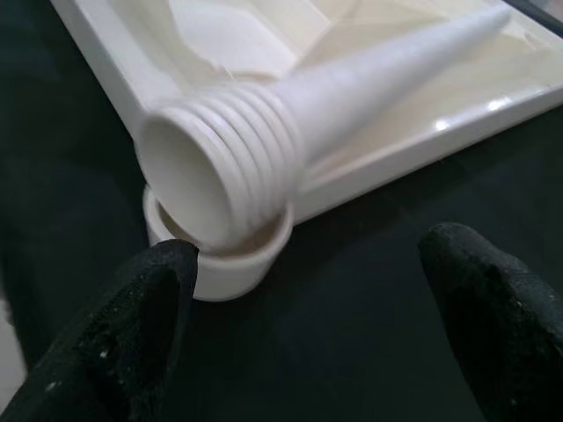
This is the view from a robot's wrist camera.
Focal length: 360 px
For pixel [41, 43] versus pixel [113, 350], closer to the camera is pixel [113, 350].
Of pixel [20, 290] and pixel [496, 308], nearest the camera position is pixel [496, 308].
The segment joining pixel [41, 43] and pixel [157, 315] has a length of 225 mm.
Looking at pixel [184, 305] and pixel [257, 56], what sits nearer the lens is pixel [184, 305].
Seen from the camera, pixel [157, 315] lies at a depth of 74 mm.
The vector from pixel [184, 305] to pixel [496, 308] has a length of 66 mm.
